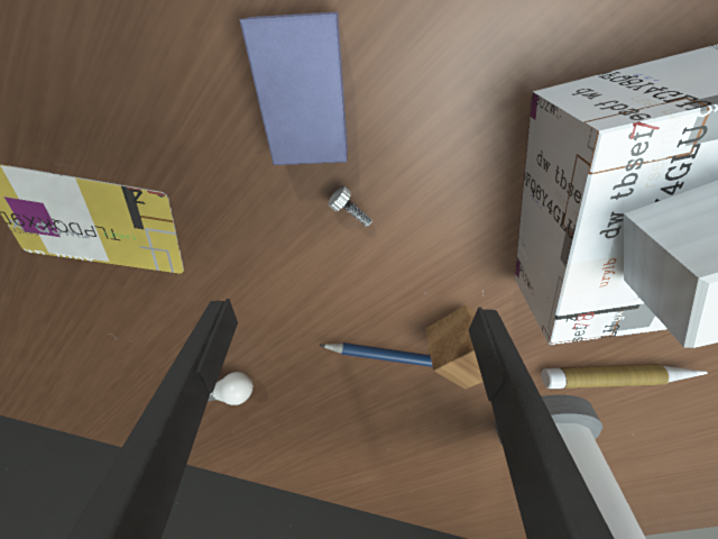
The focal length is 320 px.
Query: The cube at pixel (x=454, y=348) — depth? Answer in a sentence.
Result: The cube at pixel (x=454, y=348) is at a depth of 7.7 inches.
Query: Depth reading at the block at pixel (x=298, y=85)? Answer in a sentence.
Result: The photo places the block at pixel (x=298, y=85) at a depth of 4.4 inches.
Query: Let me know the depth of the marker at pixel (x=614, y=375). Answer in a sentence.
Result: By my estimate, the marker at pixel (x=614, y=375) is 9.6 inches from the camera.
Query: Would you say the card at pixel (x=89, y=219) or the bulb at pixel (x=232, y=389) is farther from the camera? Answer in a sentence.
Result: Depth comparison of the card at pixel (x=89, y=219) and the bulb at pixel (x=232, y=389): the farther is the bulb.
Query: Am I right that point (x=319, y=486) is closer to the camera than the pen at pixel (x=380, y=354), or not?
Result: Nope.
Query: Which one's further back, the bolt at pixel (x=342, y=201) or the box at pixel (x=605, y=176)? Answer in a sentence.
Result: Of the pair the bolt at pixel (x=342, y=201) and the box at pixel (x=605, y=176), the one farther out is the bolt.
Query: Tell me the distance from the viewpoint to point (x=442, y=143). Answer in a sentence.
Result: Point (x=442, y=143) is at a depth of 5.6 inches.
